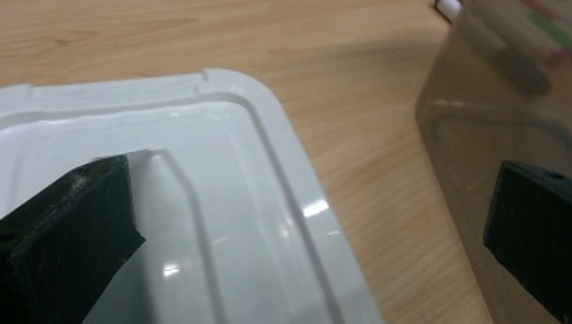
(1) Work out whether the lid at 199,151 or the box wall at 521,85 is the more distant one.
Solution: lid
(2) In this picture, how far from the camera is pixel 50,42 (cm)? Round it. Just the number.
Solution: 22
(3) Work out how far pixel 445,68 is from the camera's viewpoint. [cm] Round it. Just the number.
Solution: 21
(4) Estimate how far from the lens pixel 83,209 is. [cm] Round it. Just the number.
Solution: 7
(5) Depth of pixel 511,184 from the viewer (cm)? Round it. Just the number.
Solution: 8
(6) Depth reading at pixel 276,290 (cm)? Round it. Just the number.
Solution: 15
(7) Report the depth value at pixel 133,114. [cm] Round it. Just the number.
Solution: 19
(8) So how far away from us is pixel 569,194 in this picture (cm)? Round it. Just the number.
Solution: 7
